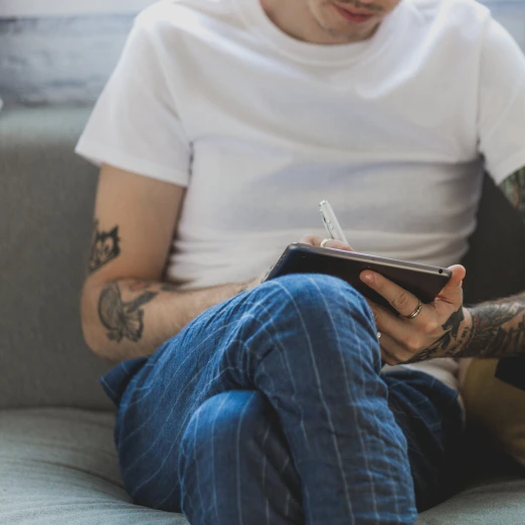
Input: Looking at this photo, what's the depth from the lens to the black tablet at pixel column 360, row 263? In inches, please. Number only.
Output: 58.9
